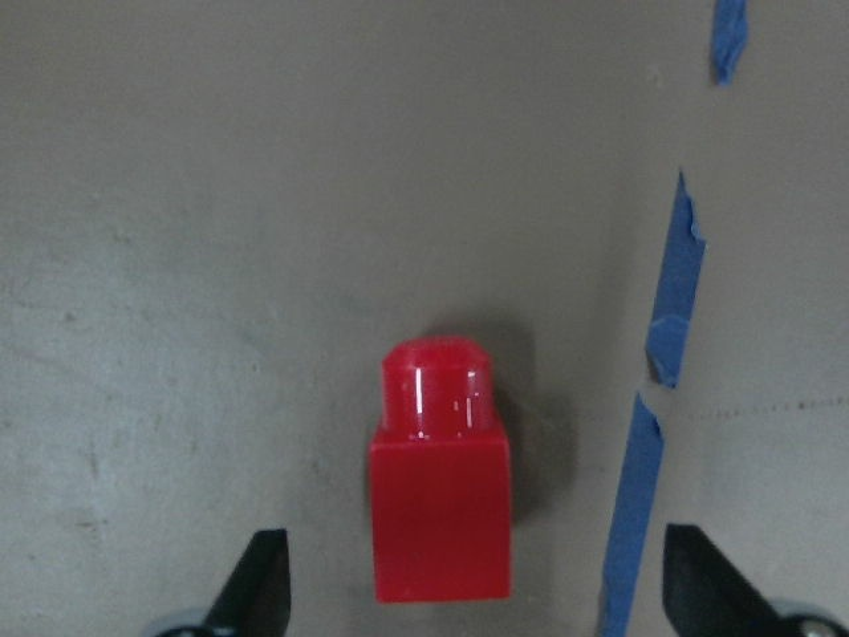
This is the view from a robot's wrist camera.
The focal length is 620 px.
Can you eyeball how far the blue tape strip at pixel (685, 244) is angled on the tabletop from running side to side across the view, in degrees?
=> 82
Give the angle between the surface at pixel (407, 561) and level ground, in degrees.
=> 1
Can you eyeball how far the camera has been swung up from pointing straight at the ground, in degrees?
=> 8
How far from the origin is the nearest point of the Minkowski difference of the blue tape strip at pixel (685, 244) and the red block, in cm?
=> 4.4
